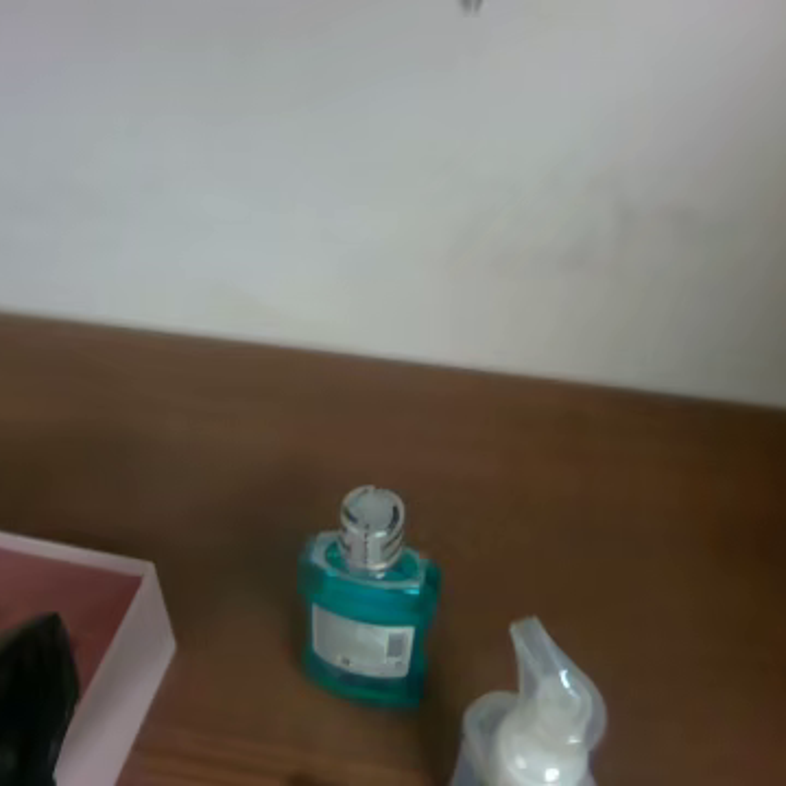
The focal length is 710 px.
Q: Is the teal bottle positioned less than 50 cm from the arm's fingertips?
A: yes
